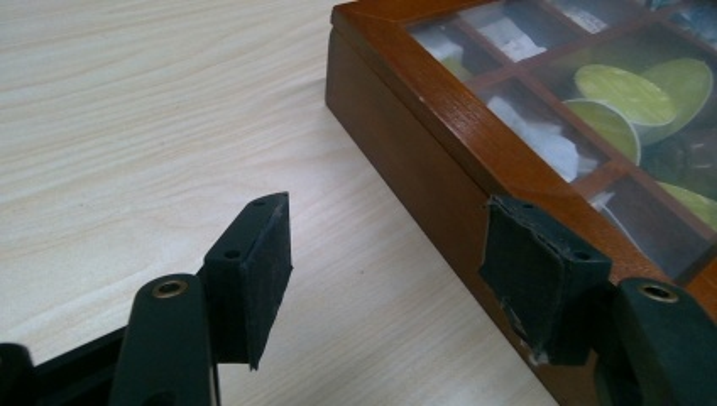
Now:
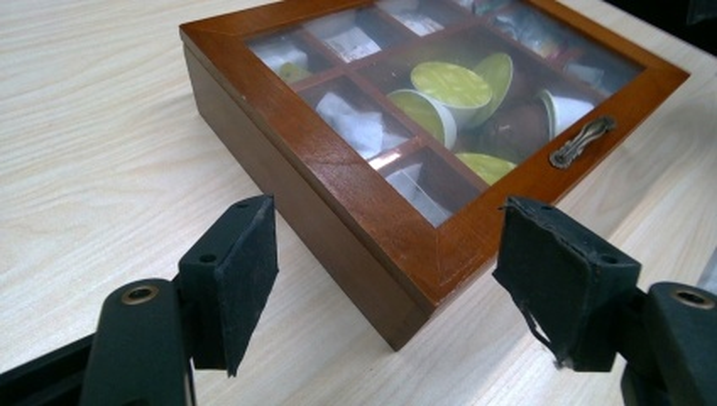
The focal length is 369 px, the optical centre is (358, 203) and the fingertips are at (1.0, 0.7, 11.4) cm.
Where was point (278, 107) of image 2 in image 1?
[460, 113]
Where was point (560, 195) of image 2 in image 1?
out of view
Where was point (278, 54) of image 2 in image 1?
[434, 47]
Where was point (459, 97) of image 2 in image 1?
[638, 111]
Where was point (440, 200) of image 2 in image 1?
[648, 244]
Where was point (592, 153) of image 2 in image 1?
out of view
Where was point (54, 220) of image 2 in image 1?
[187, 215]
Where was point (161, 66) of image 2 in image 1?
[282, 49]
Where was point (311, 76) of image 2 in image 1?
[479, 76]
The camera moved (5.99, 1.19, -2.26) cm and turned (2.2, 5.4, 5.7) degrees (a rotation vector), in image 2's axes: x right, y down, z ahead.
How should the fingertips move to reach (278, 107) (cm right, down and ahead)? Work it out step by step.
Match in image 1: (460, 113)
Lens distortion: small
Without the rotation = (460, 113) rotated by (-2.2, -5.4, -5.7) degrees = (414, 122)
Shift in x = 414 - 278 = 136 px
Pixels from centre = 414 - 358 = 56 px
Depth = (focal length × move right - pixels from centre × move ahead) / shift = (369 × 5.99 - 56 × (-2.26)) / 136 = (2210.31 - (-126.56)) / 136 = 2336.87 / 136 = 17.2 cm
Right of the camera = (x - centre x) × depth / focal length = (278 - 358) × 17.2 / 369 = -3.7 cm
Down from the camera = (y - centre y) × depth / focal length = (107 - 203) × 17.2 / 369 = -4.5 cm
Offset = (right, down, depth) - fingertips = (-3.7, -4.5, 17.2) - (1.0, 0.7, 11.4) = (-4.7, -5.2, 5.8) cm
Is that point where the fingertips would close? no
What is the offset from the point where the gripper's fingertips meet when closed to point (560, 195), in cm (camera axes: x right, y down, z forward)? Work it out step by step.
Match in image 1: out of view, so can't triangulate
Estimated depth ≈ 16.2 cm
Right of the camera = (x - centre x) × depth / focal length = (560 - 358) × 16.2 / 369 = 8.9 cm
Down from the camera = (y - centre y) × depth / focal length = (195 - 203) × 16.2 / 369 = -0.4 cm
Offset = (right, down, depth) - fingertips = (8.9, -0.4, 16.2) - (1.0, 0.7, 11.4) = (7.9, -1.1, 4.8) cm
Is that point where the fingertips would close? no
